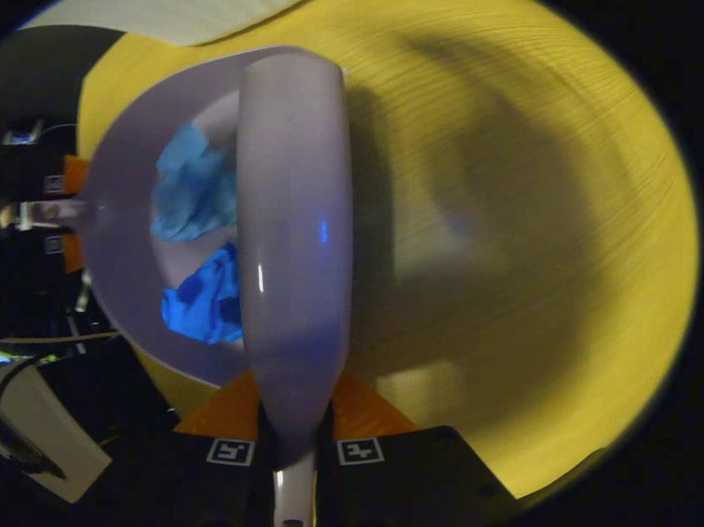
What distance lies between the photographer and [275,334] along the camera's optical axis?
8.3 cm

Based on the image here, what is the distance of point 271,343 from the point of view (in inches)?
3.28

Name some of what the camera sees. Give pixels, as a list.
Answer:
- paper wads (193,189)
- dustpan (121,231)

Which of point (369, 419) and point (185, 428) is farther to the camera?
point (369, 419)

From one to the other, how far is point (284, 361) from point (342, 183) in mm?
75

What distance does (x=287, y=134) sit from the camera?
7.6cm

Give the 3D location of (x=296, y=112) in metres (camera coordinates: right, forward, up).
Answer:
(-0.016, 0.075, 0.063)

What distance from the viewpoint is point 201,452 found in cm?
4.8

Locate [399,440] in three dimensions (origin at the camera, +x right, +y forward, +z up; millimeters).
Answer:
(23, 69, -71)

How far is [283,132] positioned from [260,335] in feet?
0.272

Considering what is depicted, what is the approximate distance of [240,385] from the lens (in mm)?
106

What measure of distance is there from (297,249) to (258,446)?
0.268 ft

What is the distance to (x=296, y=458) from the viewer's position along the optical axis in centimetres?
8.4

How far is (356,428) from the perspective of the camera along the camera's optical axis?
8.2cm

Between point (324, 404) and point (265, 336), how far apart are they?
0.045m

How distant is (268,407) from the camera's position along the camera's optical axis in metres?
0.087
